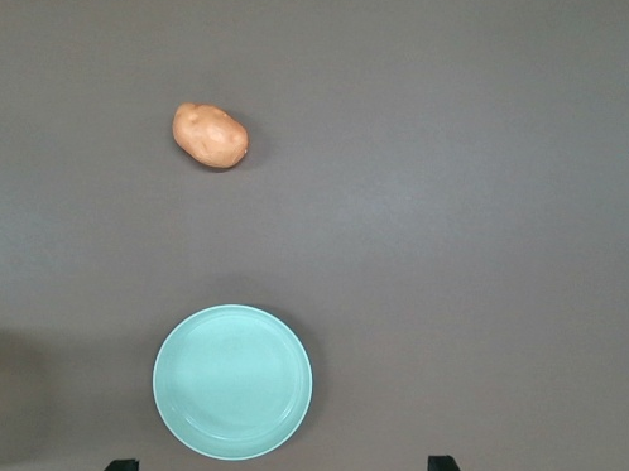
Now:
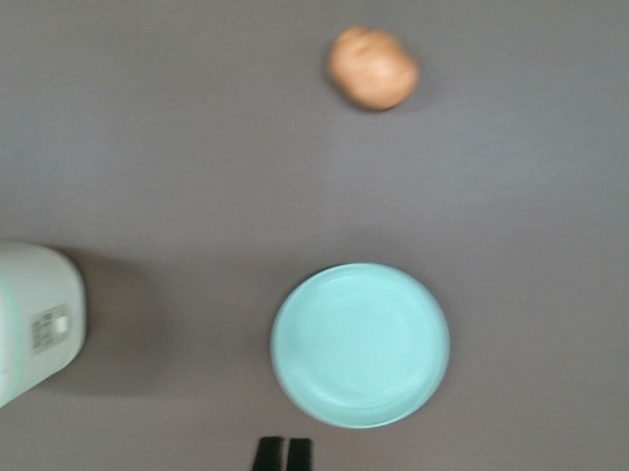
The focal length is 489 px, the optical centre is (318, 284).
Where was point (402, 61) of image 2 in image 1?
[229, 127]
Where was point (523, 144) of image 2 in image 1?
[352, 185]
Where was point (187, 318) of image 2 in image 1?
[70, 378]
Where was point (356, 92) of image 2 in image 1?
[198, 156]
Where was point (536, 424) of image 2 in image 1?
[408, 432]
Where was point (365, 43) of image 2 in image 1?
[197, 115]
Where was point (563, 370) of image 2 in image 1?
[422, 378]
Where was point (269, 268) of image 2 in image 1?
[143, 320]
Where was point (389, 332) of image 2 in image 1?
[261, 365]
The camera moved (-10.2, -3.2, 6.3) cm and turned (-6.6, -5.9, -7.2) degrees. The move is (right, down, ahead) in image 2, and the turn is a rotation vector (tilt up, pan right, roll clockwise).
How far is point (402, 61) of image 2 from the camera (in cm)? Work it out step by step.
Match in image 1: (229, 127)
Lens distortion: small
With the camera's turn undone = (229, 127) rotated by (6.6, 5.9, 7.2) degrees = (302, 57)
Shift in x = 302 - 402 = -100 px
Pixels from centre = 302 - 318 = -16 px
Depth = (focal length · move right - pixels from centre · move ahead) / shift = (489 · (-10.2) - (-16) · 6.3) / (-100) = (-4987.8 - (-100.8)) / (-100) = -4887 / (-100) = 48.9 cm
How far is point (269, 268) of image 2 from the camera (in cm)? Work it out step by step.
Match in image 1: (143, 320)
Lens distortion: small
With the camera's turn undone = (143, 320) rotated by (6.6, 5.9, 7.2) degrees = (198, 245)
Shift in x = 198 - 269 = -71 px
Pixels from centre = 198 - 318 = -120 px
Depth = (focal length · move right - pixels from centre · move ahead) / shift = (489 · (-10.2) - (-120) · 6.3) / (-71) = (-4987.8 - (-756)) / (-71) = -4231.8 / (-71) = 59.6 cm
